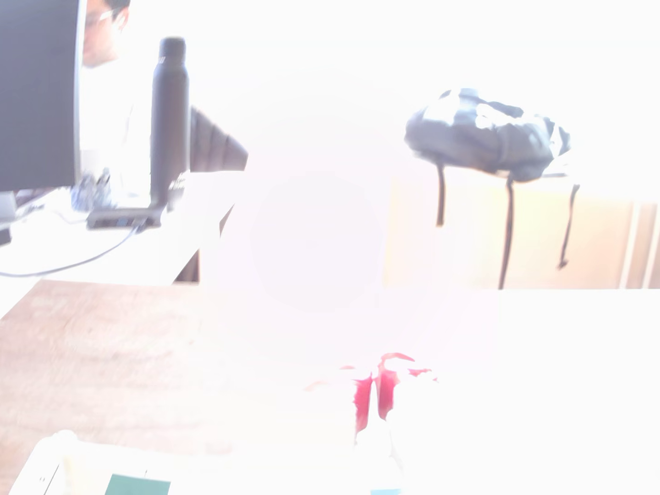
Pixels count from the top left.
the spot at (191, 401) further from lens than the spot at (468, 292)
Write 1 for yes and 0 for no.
0
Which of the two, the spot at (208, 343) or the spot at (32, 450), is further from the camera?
The spot at (208, 343)
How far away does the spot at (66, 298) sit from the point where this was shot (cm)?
51.5cm
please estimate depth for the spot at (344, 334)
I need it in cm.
48.7cm
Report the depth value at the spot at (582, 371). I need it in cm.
43.0cm
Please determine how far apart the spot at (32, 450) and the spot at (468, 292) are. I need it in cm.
45.8cm
